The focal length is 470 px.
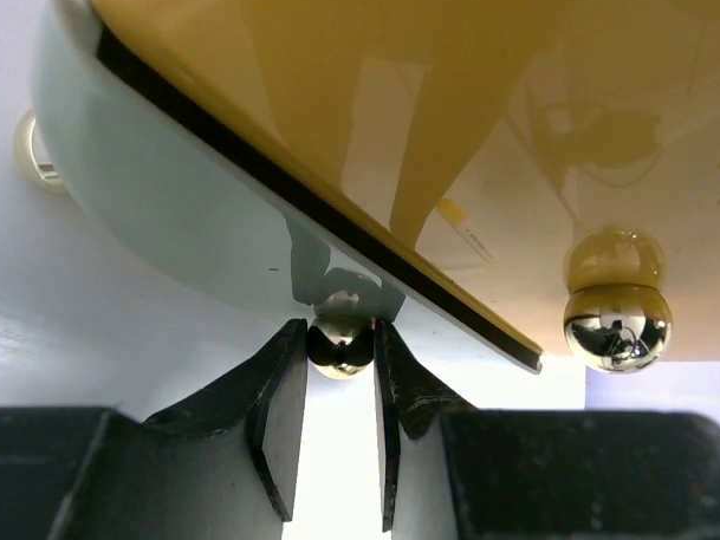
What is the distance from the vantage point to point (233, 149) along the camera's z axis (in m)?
0.08

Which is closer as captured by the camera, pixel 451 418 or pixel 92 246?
pixel 451 418

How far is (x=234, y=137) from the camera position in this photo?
84mm

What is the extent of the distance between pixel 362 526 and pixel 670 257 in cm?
21.4

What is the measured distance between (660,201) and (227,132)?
0.08 m

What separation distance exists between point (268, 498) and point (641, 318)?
9.4cm

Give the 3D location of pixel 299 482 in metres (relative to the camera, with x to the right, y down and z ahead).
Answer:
(-0.028, 0.098, 0.212)

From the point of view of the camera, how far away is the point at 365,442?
0.839 ft

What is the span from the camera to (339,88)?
0.07 meters

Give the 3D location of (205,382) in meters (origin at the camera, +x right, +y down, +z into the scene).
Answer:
(-0.059, 0.043, 0.175)

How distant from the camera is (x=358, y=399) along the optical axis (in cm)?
25.4

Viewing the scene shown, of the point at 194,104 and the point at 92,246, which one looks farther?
the point at 92,246

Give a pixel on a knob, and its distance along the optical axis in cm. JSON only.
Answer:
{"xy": [339, 350], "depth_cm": 13.9}

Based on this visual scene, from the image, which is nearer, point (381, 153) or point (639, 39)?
point (639, 39)

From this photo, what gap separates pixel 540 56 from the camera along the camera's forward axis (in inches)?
2.49

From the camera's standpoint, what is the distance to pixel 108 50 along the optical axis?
2.69 inches

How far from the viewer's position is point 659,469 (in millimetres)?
31
